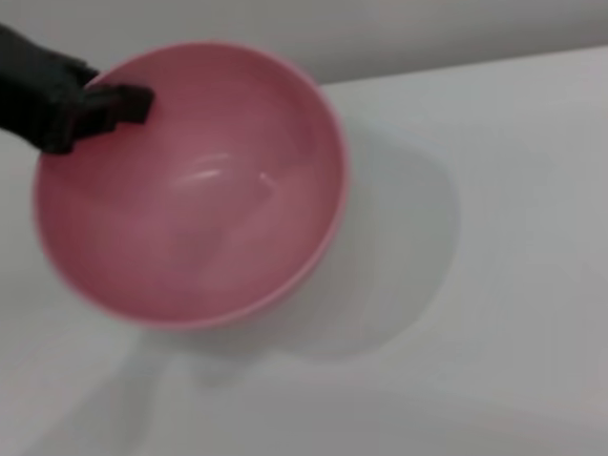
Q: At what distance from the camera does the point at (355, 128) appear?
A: Close to 48.1 centimeters.
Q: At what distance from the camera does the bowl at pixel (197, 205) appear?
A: Close to 41.6 centimeters.
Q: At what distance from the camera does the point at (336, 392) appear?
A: Close to 35.8 centimeters.
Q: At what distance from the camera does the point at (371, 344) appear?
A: Close to 36.7 centimeters.
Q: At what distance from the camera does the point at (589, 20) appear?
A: Close to 43.4 centimeters.
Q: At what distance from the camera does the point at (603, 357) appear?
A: Close to 30.5 centimeters.
